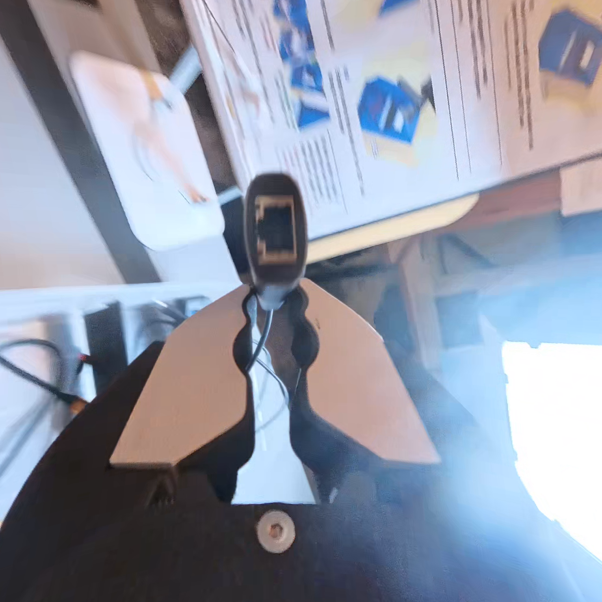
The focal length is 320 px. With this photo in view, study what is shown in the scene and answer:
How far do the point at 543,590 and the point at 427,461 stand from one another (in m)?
0.022

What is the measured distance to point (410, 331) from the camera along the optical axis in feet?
5.272

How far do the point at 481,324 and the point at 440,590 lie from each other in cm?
48.6

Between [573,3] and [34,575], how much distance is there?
0.457 m

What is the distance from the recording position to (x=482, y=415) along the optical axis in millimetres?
462

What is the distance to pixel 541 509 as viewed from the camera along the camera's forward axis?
40.0 centimetres

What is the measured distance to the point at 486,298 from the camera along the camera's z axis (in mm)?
423

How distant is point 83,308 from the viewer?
28.9 centimetres

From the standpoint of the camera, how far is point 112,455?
2.38 inches

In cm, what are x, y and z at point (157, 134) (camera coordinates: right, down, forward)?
(-19.1, -21.9, 41.1)

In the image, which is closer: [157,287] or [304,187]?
[157,287]

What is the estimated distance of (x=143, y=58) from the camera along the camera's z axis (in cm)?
41.9

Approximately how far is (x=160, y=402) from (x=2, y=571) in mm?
35

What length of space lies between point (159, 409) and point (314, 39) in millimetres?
344

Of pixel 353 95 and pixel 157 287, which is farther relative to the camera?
pixel 353 95

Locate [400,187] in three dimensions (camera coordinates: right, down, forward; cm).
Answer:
(9.6, -11.1, 32.4)

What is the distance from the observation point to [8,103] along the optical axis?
27.8 centimetres

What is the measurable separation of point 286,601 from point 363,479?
0.080 ft

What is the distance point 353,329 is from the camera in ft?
0.333

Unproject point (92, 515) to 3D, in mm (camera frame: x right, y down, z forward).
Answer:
(-36, 37, 51)
